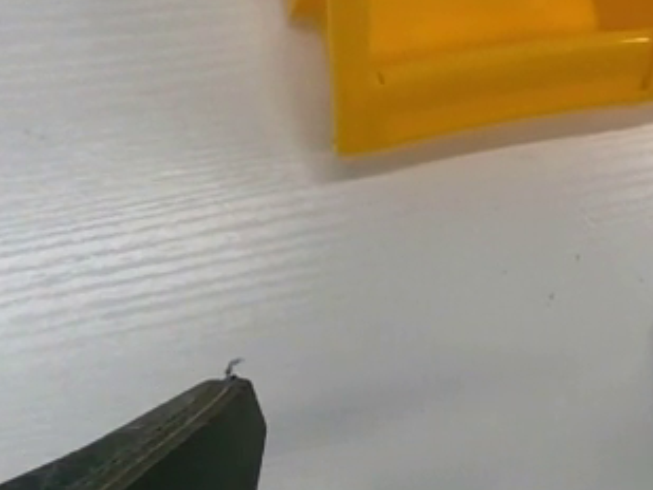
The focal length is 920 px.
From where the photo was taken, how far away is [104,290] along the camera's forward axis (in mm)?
285

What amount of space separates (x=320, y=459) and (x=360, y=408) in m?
0.02

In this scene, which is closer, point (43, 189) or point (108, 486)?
point (108, 486)

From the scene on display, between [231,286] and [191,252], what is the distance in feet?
0.05

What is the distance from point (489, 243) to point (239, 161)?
8.5 centimetres

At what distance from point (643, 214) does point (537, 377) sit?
0.234ft

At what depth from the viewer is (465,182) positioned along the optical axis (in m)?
0.31

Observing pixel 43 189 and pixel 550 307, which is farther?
pixel 550 307

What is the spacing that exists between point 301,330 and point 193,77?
0.278 ft

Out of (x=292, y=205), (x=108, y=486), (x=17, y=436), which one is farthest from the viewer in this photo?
(x=292, y=205)

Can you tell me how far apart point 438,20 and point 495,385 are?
0.406 ft

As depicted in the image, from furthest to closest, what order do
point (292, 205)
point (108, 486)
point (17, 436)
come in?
point (292, 205)
point (17, 436)
point (108, 486)

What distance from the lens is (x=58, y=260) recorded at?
28.5 centimetres

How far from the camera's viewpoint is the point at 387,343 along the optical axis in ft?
0.97

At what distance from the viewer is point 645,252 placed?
31.5cm

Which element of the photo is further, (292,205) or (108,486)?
(292,205)

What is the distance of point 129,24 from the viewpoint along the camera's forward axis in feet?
0.97

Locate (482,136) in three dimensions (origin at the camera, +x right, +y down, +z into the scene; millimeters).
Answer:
(54, -37, 310)

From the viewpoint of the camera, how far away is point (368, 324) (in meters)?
0.30

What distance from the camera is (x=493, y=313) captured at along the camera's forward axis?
303mm

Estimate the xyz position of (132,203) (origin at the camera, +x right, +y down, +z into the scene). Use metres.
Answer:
(-0.056, -0.012, 0.289)

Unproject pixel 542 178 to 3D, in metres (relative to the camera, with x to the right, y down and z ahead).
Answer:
(0.075, -0.023, 0.312)

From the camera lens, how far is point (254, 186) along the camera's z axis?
296 millimetres
